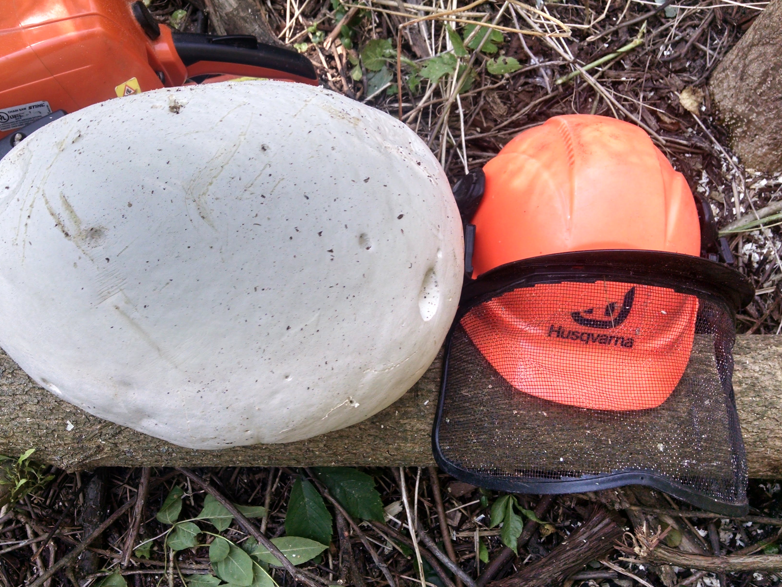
The span of the orange safety helmet located at (592, 324) from edge to edge is 27.9 cm.
